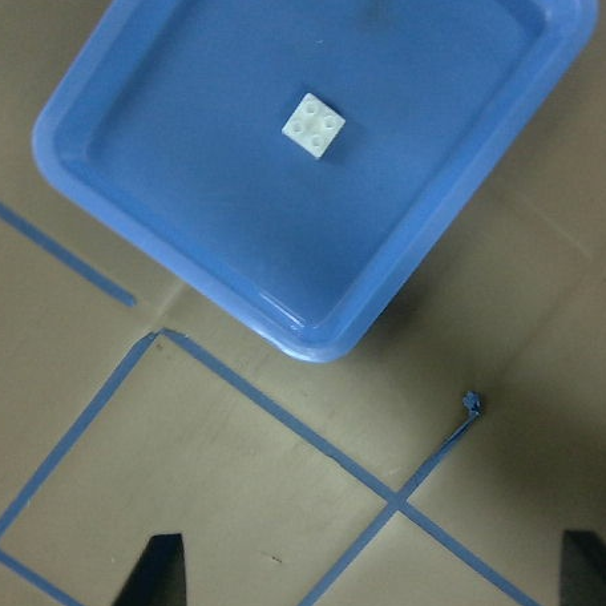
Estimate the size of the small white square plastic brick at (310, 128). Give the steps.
Actual size ~ 3.2 cm
Opposite edges: (299, 144), (327, 106)
Size in the image = sqrt((327 - 299)**2 + (144 - 106)**2) = 47 px
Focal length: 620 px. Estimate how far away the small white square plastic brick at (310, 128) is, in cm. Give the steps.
Distance from the camera = focal length * actual size / size in the image = 620 * 3.2 / 47 = 42.2 cm
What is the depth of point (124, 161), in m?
0.448
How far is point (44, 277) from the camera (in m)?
0.464
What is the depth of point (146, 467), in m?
0.493
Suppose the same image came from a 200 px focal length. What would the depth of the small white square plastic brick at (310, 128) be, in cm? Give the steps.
Distance from the camera = focal length * actual size / size in the image = 200 * 3.2 / 47 = 13.6 cm
